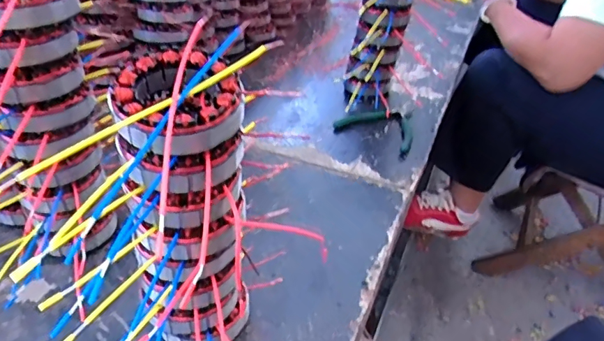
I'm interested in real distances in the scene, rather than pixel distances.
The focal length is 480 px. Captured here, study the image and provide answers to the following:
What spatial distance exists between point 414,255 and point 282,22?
682 millimetres

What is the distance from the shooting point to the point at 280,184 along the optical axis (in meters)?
0.642

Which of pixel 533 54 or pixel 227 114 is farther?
pixel 533 54

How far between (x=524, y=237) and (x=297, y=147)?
0.844 metres

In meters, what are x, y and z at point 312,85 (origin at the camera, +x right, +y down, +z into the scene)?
(0.021, -0.162, 0.926)

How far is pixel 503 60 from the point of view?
0.919 meters

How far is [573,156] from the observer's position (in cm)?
101.3

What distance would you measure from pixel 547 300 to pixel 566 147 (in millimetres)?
409

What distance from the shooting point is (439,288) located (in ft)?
4.013

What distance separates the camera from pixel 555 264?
1.228 metres

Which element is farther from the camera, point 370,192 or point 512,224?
point 512,224

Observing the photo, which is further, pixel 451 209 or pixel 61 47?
pixel 451 209

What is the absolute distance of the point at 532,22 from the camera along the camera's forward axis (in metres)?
0.906

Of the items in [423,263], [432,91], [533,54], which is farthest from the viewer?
[423,263]

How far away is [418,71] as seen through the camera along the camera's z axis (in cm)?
96.5

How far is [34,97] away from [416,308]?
3.133 ft

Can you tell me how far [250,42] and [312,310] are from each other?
686 millimetres

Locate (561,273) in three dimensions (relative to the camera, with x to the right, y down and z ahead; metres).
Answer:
(0.651, 0.258, 1.214)

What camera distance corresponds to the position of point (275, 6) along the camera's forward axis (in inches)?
43.27

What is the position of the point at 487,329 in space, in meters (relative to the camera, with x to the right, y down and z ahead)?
(0.422, 0.361, 1.099)

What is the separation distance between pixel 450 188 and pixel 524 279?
1.062ft

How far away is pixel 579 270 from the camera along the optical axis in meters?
1.229

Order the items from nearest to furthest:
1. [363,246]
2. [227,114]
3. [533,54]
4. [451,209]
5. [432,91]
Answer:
[227,114] < [363,246] < [432,91] < [533,54] < [451,209]
